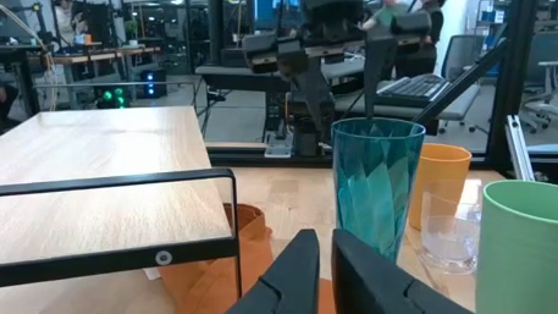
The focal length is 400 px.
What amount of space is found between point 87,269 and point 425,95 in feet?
3.240

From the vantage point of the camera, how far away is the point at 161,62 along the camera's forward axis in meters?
4.666

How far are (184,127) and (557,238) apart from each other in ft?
1.148

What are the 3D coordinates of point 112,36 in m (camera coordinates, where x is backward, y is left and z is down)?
(-4.032, 1.650, -1.199)

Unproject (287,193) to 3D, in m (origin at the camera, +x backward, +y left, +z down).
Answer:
(-0.642, -0.014, 0.060)

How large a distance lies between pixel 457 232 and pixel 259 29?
93.7 cm

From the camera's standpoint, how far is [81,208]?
0.773 feet

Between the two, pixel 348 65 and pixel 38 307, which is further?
pixel 348 65

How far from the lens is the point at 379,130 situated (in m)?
0.412

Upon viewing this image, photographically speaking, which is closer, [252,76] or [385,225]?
[385,225]

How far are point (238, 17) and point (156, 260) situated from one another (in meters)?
1.148

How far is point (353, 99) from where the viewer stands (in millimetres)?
1103

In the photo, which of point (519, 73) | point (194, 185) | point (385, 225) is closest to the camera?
point (194, 185)

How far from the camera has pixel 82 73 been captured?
12.446 feet

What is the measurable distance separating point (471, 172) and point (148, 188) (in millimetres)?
659

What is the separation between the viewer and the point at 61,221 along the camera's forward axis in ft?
0.713

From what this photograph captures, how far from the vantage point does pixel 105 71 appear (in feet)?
13.449

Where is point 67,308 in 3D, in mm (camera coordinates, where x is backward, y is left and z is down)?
(-371, 201, 144)

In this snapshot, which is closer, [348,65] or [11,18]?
[348,65]

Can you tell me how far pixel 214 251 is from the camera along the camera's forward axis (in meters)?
0.193

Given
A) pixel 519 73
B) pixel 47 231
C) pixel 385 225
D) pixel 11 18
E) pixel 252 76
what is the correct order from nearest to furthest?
pixel 47 231, pixel 385 225, pixel 519 73, pixel 252 76, pixel 11 18

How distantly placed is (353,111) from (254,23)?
408mm

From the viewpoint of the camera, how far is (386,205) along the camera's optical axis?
35.7 centimetres
